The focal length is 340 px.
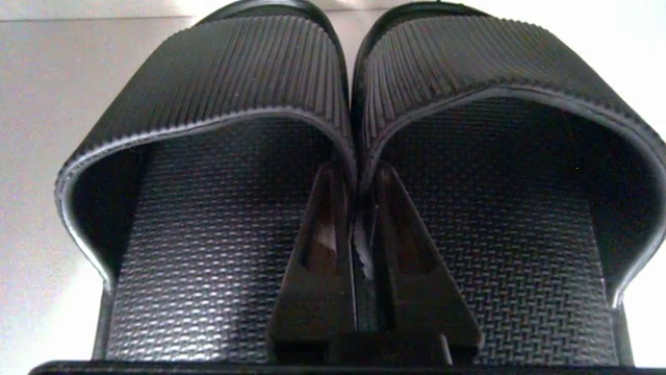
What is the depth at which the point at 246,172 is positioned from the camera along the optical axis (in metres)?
0.220

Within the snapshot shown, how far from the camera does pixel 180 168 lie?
22.2 centimetres

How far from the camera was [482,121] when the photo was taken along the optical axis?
233 mm

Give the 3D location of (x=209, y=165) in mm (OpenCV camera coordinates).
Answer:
(-79, -14, 223)

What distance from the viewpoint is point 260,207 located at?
211 millimetres

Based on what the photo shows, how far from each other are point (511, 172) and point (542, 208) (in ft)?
0.096

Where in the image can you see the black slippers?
(239, 94)

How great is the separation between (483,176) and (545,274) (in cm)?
7.2

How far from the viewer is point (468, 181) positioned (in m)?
0.220

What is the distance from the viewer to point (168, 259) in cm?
17.6

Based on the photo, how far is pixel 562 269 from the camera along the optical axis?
0.172m

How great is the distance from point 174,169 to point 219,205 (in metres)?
0.043

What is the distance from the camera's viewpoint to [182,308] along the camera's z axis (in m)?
0.171

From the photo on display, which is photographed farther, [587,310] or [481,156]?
[481,156]

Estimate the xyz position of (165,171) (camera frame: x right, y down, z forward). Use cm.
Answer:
(-10.8, -1.0, 22.2)

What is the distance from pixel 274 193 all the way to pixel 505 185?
14.8 centimetres

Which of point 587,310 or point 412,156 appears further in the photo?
point 412,156
